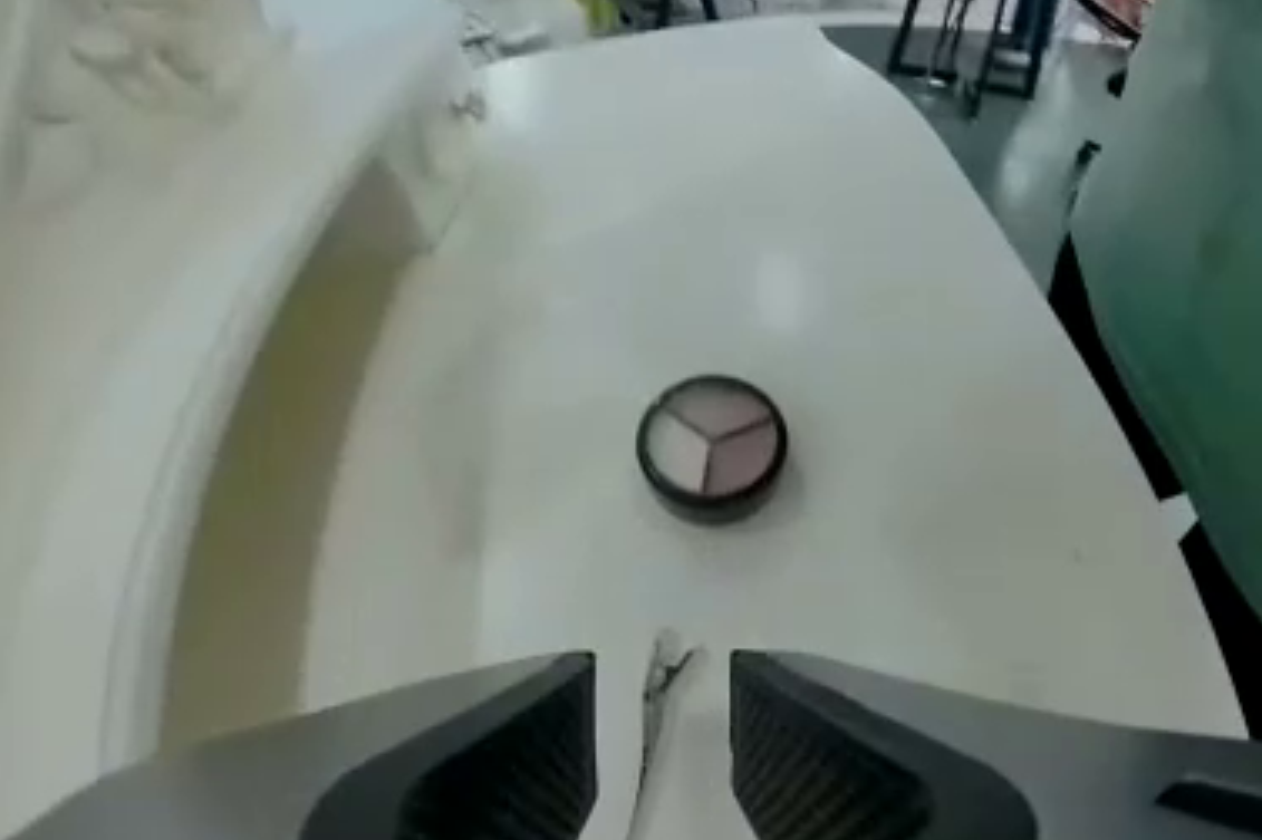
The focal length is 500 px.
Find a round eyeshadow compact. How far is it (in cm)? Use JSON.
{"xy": [711, 450], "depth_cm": 15.9}
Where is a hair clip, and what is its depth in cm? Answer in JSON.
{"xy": [647, 731], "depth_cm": 13.0}
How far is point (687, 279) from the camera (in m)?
0.222
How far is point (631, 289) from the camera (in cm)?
22.3
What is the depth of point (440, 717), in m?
0.071
